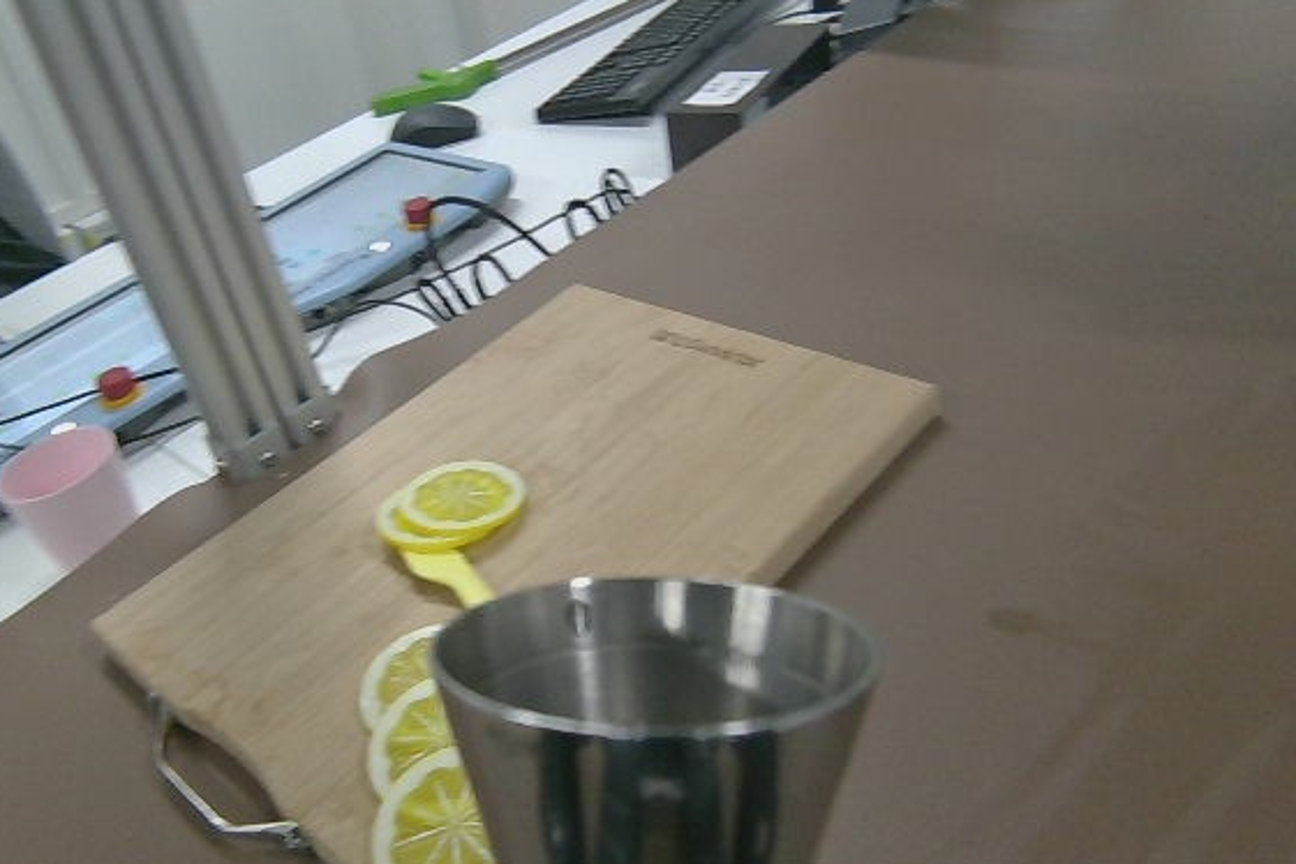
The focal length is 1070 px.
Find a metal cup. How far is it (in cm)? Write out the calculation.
Pixel: (673, 851)
Opposite edges: (472, 784), (837, 784)
Apparent size = 837 − 472 = 365 px
Real size ≈ 5.0 cm
Distance from the camera = focal length × real size ÷ apparent size = 1070 × 5.0 ÷ 365 = 14.7 cm
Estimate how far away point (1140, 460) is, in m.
0.461
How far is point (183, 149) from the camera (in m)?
0.502
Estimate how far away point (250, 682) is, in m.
0.439
